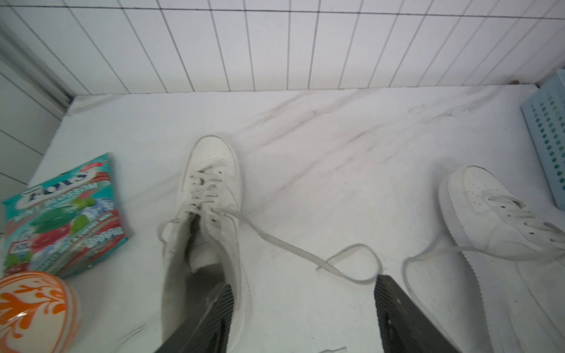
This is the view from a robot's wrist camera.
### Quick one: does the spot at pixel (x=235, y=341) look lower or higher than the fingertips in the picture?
Lower.

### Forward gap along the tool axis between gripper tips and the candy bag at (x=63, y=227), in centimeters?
13.6 centimeters.

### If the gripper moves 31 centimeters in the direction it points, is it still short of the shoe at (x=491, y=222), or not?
No.

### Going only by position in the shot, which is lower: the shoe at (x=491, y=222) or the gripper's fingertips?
The gripper's fingertips.

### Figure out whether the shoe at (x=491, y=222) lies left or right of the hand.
Right.

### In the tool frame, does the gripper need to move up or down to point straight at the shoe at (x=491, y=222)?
Down.

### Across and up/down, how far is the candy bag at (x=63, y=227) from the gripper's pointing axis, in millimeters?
291 millimeters to the left and 78 millimeters down.

